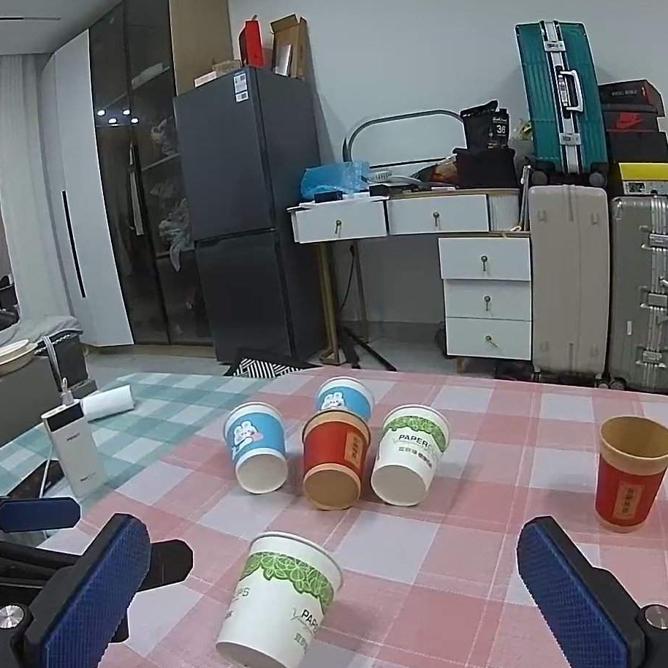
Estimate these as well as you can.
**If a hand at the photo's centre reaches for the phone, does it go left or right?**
left

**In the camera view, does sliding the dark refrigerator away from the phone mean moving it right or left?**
right

